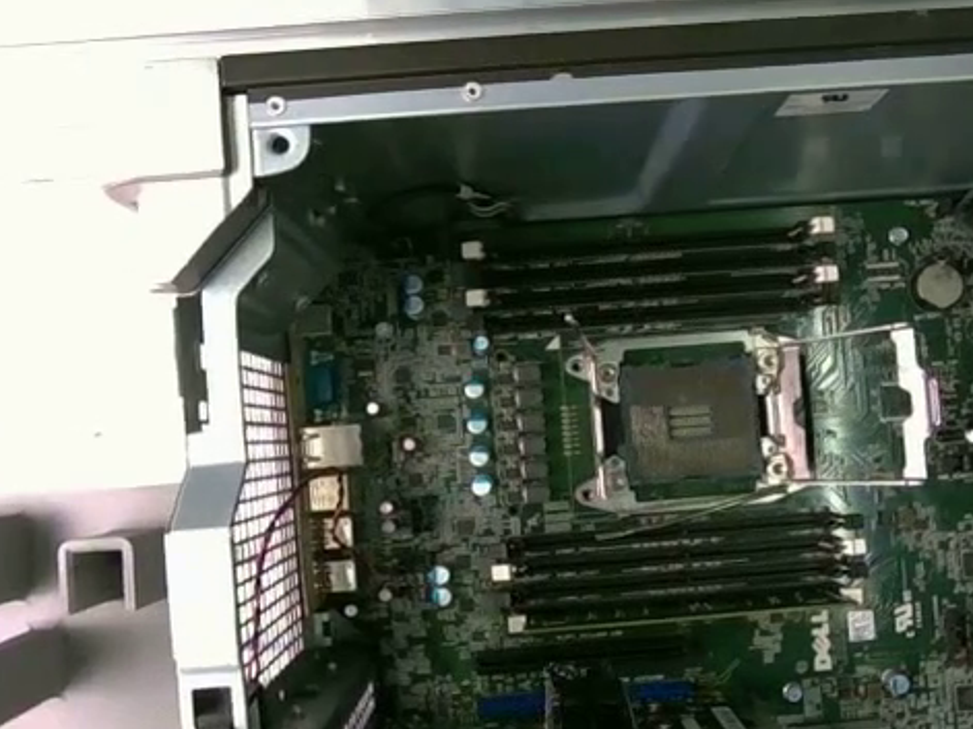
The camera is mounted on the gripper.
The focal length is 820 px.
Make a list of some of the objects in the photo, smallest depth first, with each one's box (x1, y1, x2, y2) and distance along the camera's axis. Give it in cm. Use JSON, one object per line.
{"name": "black memory slot", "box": [521, 584, 841, 632], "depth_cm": 35.0}
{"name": "black memory slot", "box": [481, 225, 808, 264], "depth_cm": 35.0}
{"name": "black memory slot", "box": [510, 574, 835, 613], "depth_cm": 35.2}
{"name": "black memory slot", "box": [510, 508, 864, 553], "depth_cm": 35.3}
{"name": "black memory slot", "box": [475, 634, 692, 675], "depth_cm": 35.3}
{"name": "black memory slot", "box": [516, 527, 839, 580], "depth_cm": 35.3}
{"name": "black memory slot", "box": [483, 285, 826, 335], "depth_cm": 35.5}
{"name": "black memory slot", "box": [477, 244, 824, 289], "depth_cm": 35.5}
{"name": "black memory slot", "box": [483, 266, 812, 312], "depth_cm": 35.5}

